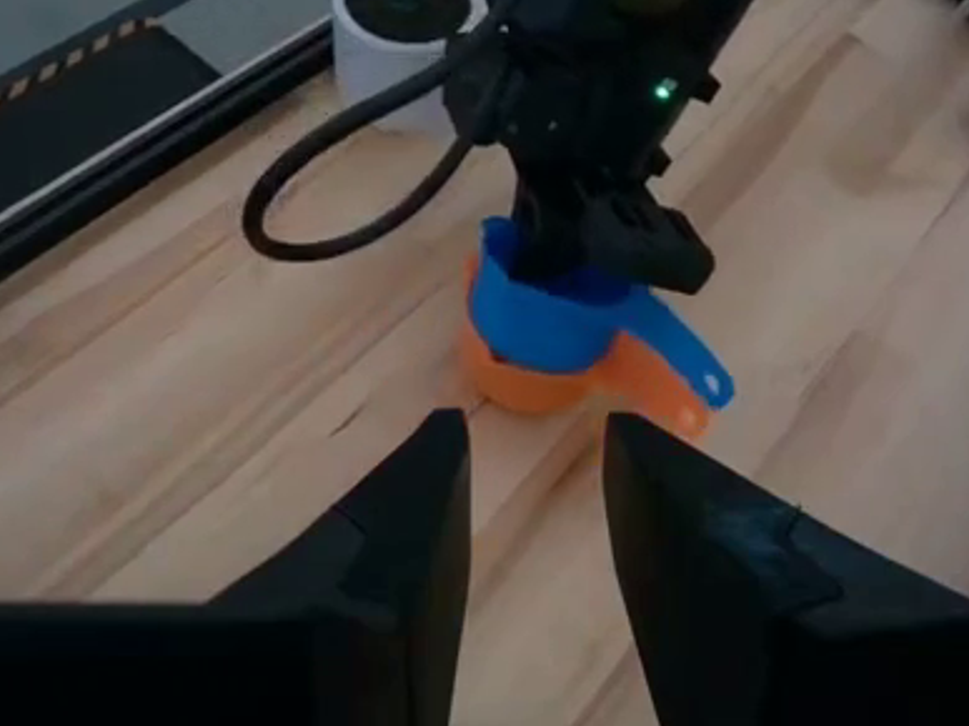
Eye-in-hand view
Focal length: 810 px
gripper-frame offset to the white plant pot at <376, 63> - Left by 2.8 inches, up by 1.2 inches, forward by 16.8 inches.
